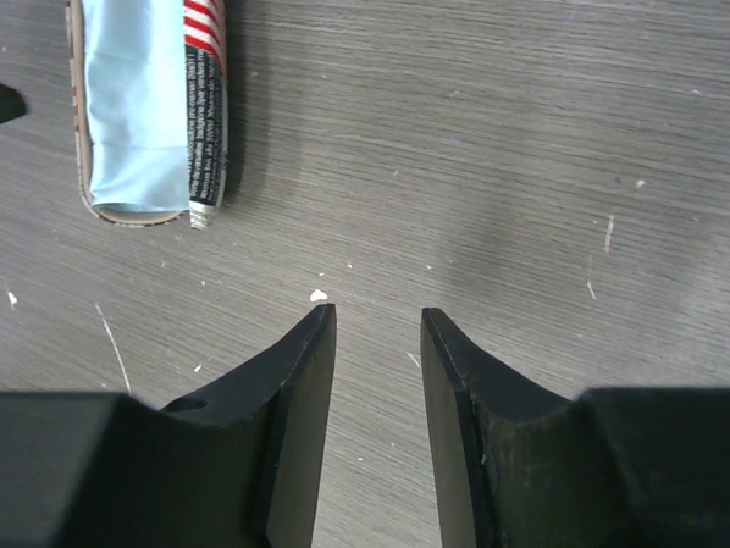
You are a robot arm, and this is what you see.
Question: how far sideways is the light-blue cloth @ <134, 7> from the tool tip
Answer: left 137 millimeters

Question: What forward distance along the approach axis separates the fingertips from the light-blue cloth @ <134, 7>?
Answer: 195 millimeters

